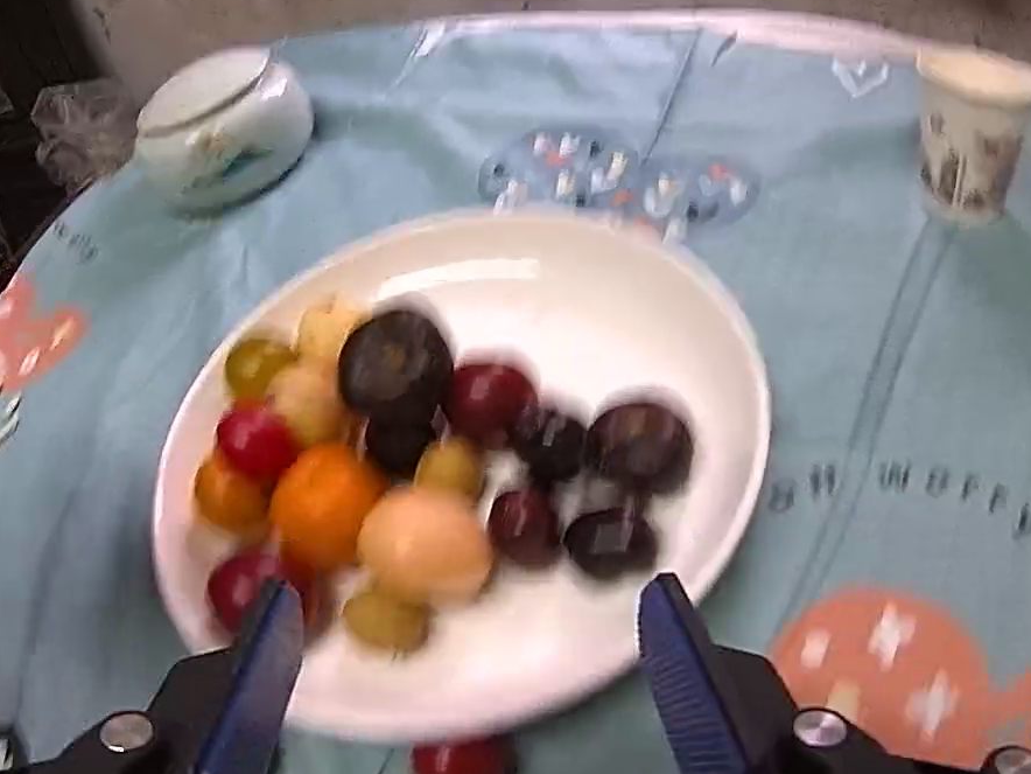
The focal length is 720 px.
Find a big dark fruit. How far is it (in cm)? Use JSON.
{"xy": [392, 362], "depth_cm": 26.2}
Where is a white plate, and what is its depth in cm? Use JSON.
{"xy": [544, 242], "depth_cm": 33.9}
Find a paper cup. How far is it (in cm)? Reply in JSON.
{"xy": [967, 138], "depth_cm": 28.1}
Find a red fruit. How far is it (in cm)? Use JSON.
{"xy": [462, 769], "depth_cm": 20.1}
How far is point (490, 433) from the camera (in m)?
0.269
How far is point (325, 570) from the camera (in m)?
0.259
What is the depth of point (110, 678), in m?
0.269
